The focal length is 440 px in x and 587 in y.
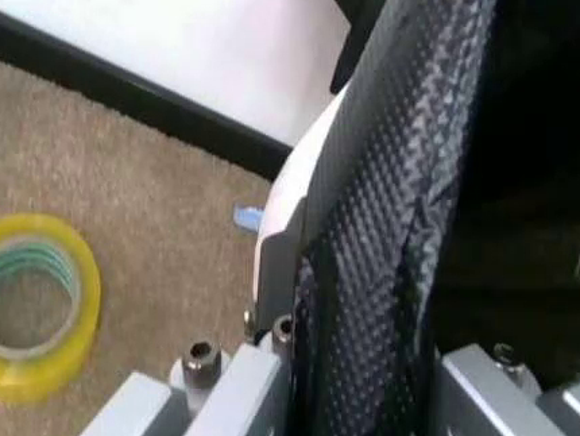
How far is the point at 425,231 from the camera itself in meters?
0.077

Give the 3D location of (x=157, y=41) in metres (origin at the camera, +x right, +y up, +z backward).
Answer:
(-0.143, 0.143, -0.468)

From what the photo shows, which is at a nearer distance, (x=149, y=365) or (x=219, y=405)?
(x=219, y=405)

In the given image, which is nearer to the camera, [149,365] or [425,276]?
[425,276]

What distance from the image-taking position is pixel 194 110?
20.57 inches

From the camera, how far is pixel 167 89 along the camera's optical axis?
1.677ft

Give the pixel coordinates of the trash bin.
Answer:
(296,203)

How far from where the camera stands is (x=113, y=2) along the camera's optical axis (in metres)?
0.442

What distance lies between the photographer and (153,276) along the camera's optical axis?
1.542ft

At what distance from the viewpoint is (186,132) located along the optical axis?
21.35 inches

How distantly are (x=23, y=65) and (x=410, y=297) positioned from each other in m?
0.544

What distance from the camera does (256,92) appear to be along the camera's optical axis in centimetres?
50.4

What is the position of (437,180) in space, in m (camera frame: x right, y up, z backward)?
(0.026, 0.005, -0.077)

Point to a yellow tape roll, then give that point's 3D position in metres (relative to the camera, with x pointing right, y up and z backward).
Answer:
(20,304), at (-0.251, -0.061, -0.401)

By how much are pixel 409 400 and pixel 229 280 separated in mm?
435

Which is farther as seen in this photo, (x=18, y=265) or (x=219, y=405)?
(x=18, y=265)

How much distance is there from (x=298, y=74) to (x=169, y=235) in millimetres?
199

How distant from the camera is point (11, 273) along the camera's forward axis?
15.76 inches

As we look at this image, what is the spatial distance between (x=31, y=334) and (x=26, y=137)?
170 mm
